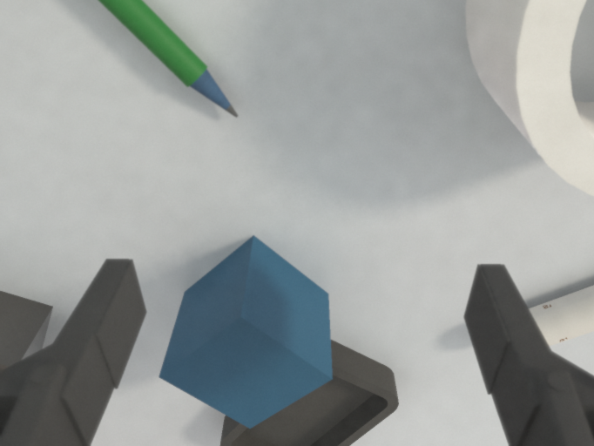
1. which way to nudge the arm for the battery at (583, 311), left or right
right
2. What is the current distance between the fingertips and the block at (251, 336)?
~43 millimeters
3. How much approach distance remains between the fingertips and the tray at (327, 408)?
~54 millimeters
4. how far in front of the tool tip is the pen at (155, 35), along the approach
~52 millimeters
5. You're trying to reach the pen at (155, 35). Move left or right?
left
6. From the jaws, how far left or right is the spot at pixel (381, 149)?
right: 27 millimeters
